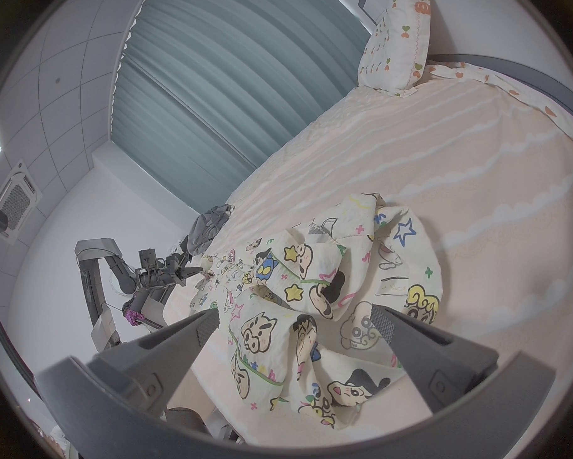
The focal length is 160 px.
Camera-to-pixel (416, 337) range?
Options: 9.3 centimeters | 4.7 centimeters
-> 4.7 centimeters
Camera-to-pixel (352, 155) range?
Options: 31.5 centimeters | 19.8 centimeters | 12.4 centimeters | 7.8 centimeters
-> 31.5 centimeters
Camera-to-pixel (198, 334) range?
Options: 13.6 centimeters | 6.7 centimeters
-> 6.7 centimeters
